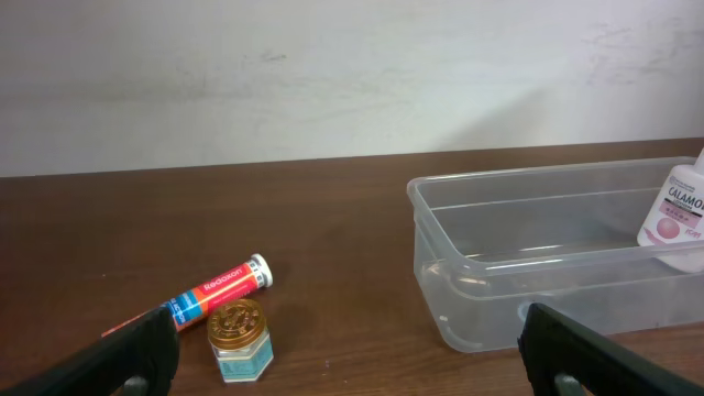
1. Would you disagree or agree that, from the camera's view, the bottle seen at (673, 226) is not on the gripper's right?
Disagree
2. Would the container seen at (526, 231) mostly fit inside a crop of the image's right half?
Yes
